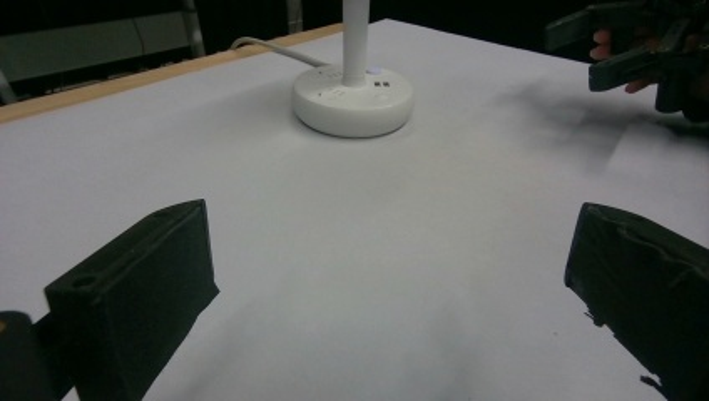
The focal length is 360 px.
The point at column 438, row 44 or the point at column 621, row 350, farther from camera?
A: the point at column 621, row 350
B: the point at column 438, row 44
B
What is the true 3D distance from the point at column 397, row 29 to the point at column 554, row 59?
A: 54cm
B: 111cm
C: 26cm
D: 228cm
C
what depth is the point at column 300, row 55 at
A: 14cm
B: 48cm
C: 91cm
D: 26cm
B
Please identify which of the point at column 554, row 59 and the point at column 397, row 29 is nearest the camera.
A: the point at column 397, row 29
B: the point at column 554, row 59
B
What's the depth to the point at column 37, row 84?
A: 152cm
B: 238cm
A
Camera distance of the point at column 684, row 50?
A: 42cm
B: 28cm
B
